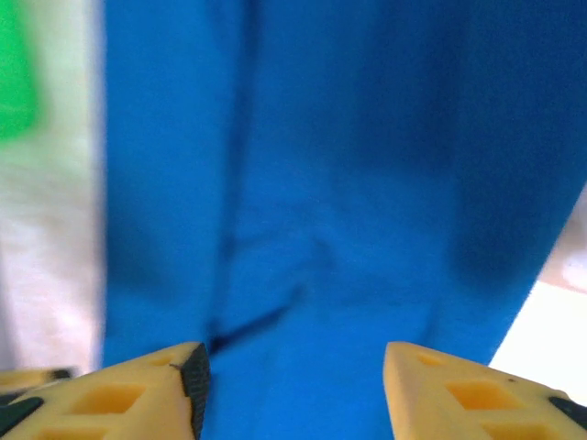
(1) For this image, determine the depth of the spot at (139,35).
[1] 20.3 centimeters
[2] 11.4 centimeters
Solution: [1] 20.3 centimeters
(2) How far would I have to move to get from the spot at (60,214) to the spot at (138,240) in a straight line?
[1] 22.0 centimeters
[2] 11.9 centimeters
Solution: [2] 11.9 centimeters
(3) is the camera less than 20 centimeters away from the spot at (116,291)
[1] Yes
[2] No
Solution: [2] No
